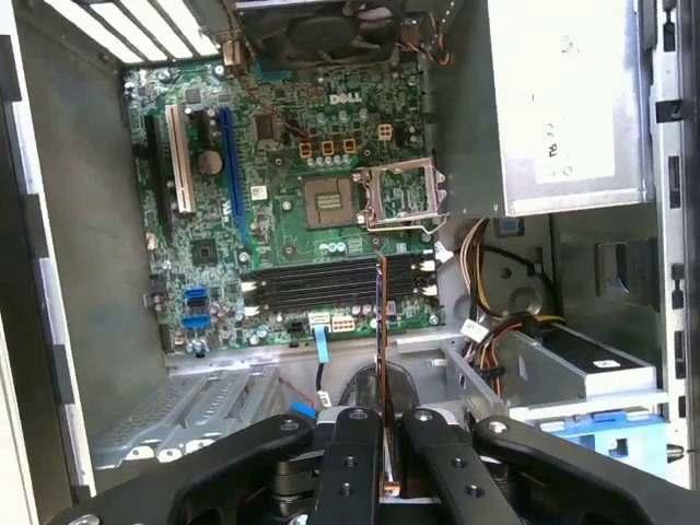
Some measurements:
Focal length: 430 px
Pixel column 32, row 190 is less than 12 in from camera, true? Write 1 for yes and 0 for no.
1
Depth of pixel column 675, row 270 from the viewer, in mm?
226 mm
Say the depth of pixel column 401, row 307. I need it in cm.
37.9 cm
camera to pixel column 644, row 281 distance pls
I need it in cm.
23.6 cm
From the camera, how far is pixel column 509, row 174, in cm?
22.9 cm
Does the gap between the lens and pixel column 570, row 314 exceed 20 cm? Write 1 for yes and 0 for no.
1
